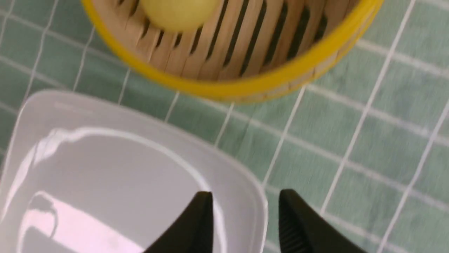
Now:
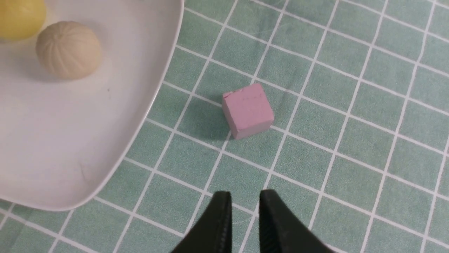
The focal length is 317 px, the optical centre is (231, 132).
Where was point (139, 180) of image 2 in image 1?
out of view
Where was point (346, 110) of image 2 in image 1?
out of view
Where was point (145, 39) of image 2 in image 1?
[226, 211]
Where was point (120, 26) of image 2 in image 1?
hidden
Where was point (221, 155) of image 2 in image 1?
out of view
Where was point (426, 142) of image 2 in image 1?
out of view
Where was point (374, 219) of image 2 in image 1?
out of view
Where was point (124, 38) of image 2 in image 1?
hidden
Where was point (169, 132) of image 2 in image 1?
out of view
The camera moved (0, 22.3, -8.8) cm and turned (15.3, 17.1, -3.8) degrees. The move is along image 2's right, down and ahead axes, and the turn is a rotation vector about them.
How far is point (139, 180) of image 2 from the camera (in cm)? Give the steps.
Match in image 1: out of view, so can't triangulate
Depth ≈ 29.0 cm
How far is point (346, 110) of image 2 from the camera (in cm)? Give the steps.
Match in image 1: out of view, so can't triangulate
Depth ≈ 31.6 cm
